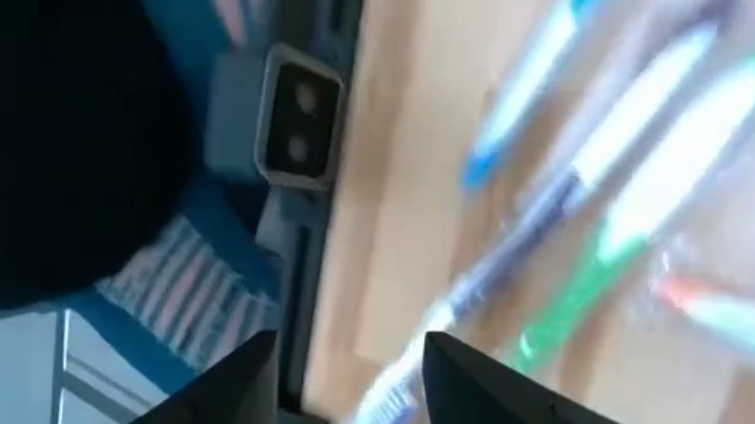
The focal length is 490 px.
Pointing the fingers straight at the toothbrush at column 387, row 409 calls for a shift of 2.3 centimeters right and 7.0 centimeters down.
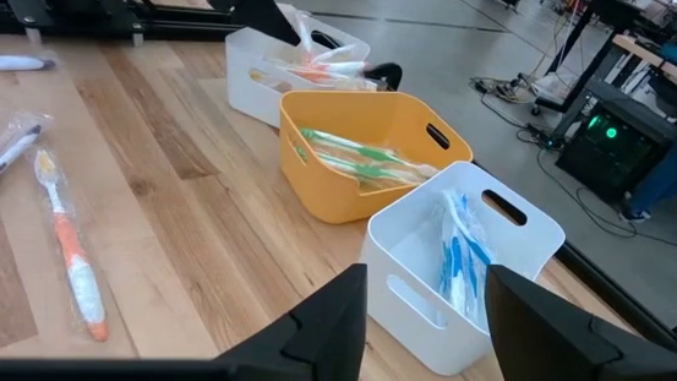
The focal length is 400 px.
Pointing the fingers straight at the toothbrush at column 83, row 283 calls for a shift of 22.9 centimeters left and 9.1 centimeters down.
